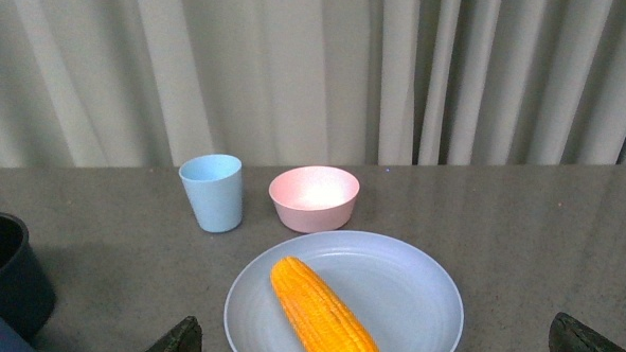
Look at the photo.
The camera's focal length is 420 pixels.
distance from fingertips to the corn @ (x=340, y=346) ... 24.6 cm
